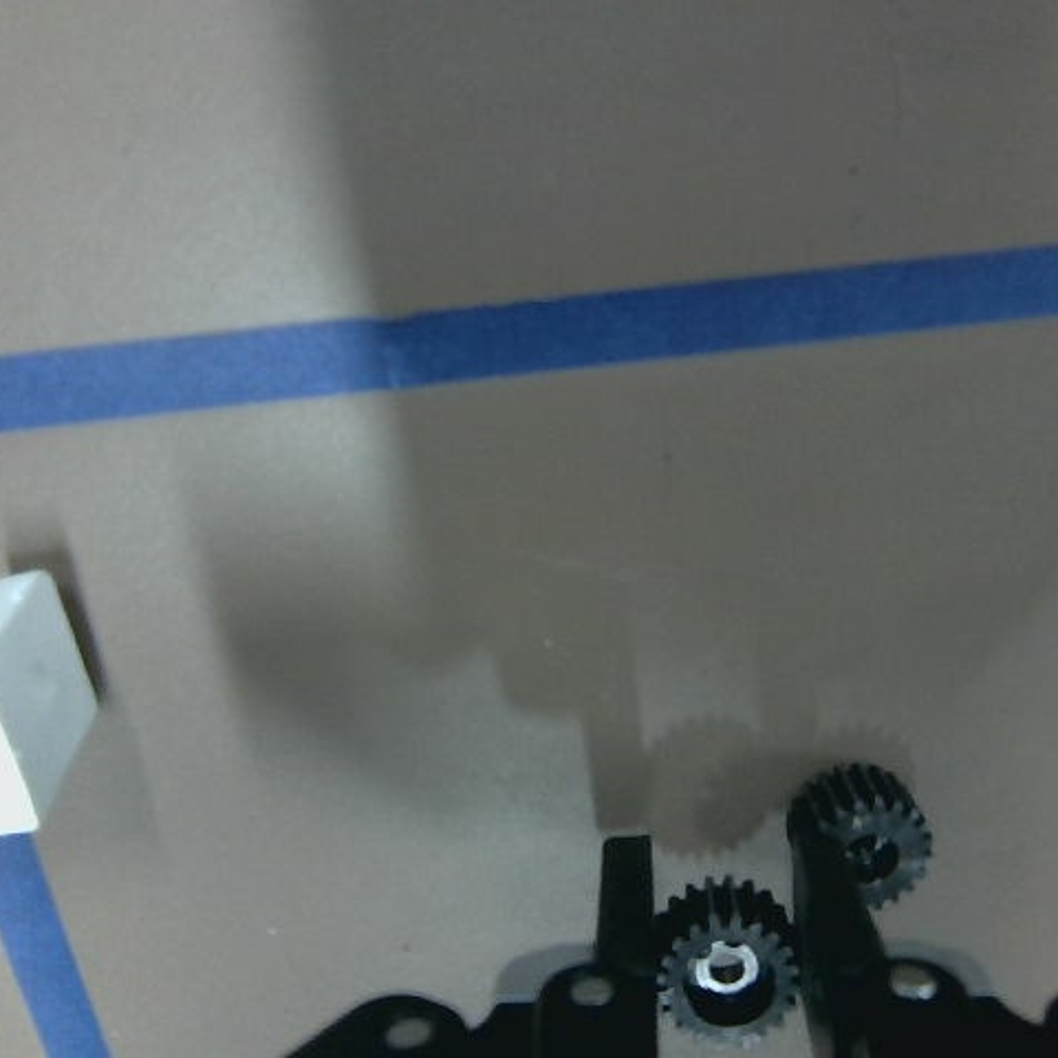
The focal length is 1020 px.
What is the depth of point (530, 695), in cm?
15.8
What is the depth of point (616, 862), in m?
0.147
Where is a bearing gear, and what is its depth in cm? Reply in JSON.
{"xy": [860, 805], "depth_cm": 16.0}
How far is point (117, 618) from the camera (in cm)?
14.6
